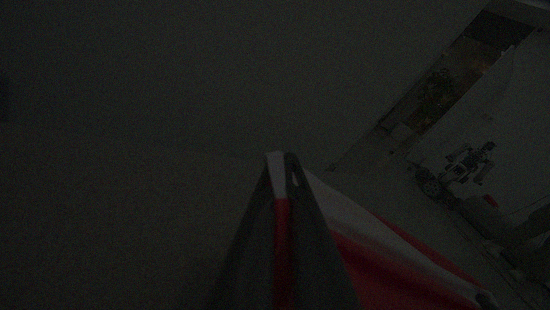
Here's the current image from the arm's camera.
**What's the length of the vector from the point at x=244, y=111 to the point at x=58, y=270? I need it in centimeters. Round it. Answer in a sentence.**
The point at x=58, y=270 lies at a distance from the point at x=244, y=111 of about 45 cm.

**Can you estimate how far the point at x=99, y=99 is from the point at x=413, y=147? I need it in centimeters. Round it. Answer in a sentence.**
The segment joining the point at x=413, y=147 and the point at x=99, y=99 has a length of 333 cm.

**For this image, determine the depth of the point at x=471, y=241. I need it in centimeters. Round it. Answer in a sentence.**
The camera sees the point at x=471, y=241 at a depth of 202 cm.

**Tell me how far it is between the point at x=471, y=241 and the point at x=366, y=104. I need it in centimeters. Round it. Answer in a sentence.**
The distance separating the point at x=471, y=241 and the point at x=366, y=104 is roughly 241 cm.

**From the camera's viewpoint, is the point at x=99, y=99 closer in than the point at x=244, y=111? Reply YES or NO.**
YES

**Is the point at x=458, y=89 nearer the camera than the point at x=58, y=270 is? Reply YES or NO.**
NO

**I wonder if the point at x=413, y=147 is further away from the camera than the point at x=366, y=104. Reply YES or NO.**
YES

